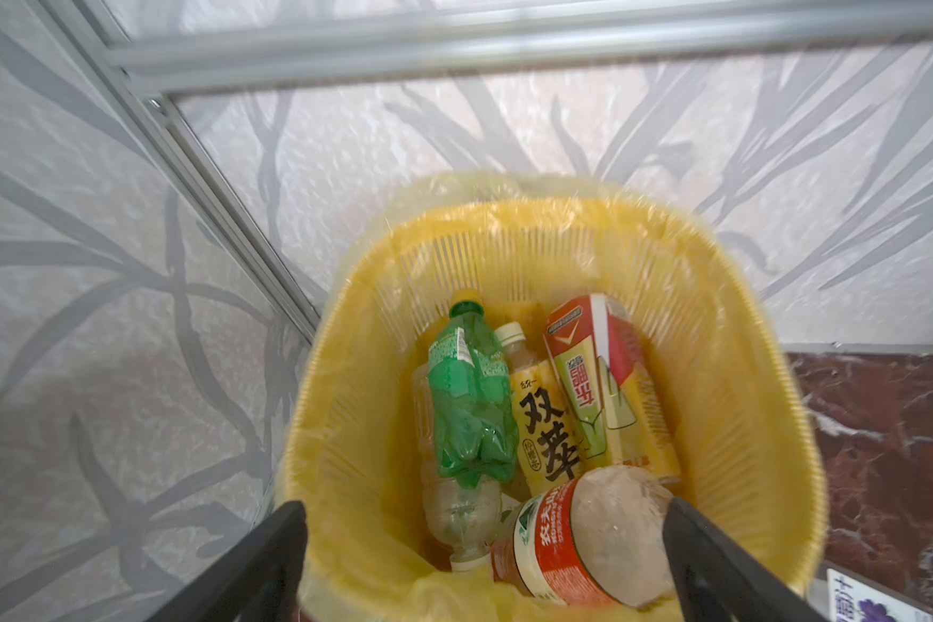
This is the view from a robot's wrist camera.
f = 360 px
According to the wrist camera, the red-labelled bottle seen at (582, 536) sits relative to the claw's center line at 8.6 cm down.
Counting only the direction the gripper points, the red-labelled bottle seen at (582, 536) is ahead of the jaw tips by 5.4 cm.
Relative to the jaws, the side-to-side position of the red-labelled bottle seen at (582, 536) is 5.2 cm right.
